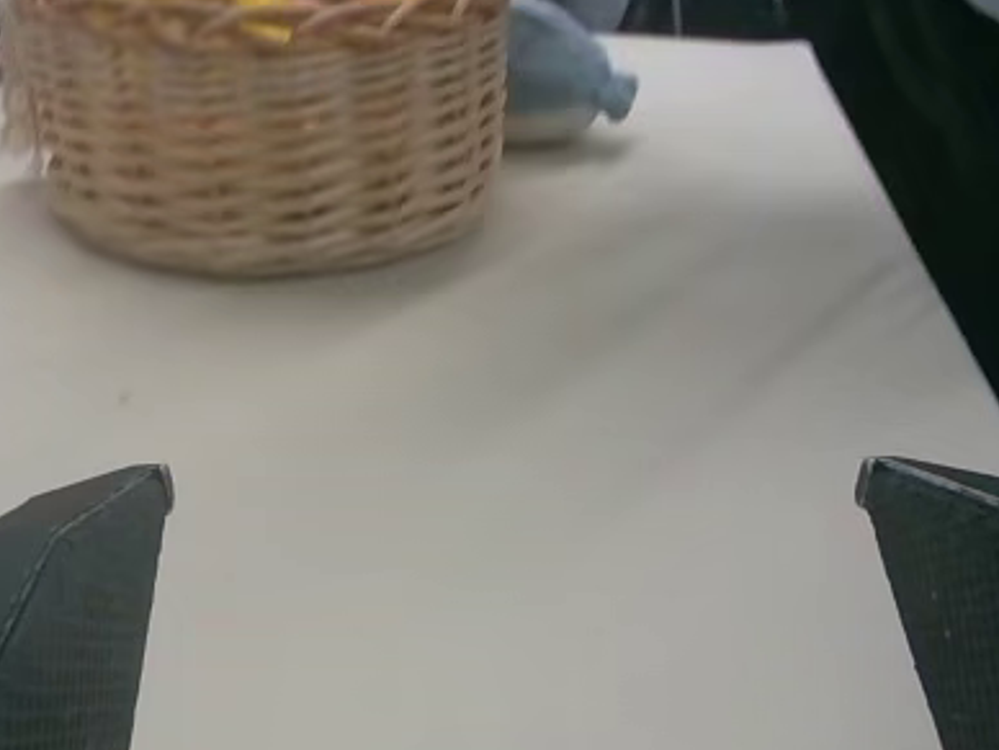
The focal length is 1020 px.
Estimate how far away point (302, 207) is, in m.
0.37
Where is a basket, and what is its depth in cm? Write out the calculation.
Location: (214, 140)
Opposite edges: (1, 29), (502, 62)
Apparent span = √((502 − 1)² + (62 − 29)²) = 502 px
Actual span ≈ 19.3 cm
Depth = focal length × actual span ÷ apparent span = 1020 × 19.3 ÷ 502 = 39.2 cm
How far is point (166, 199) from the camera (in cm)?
37.6
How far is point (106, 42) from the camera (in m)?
0.34
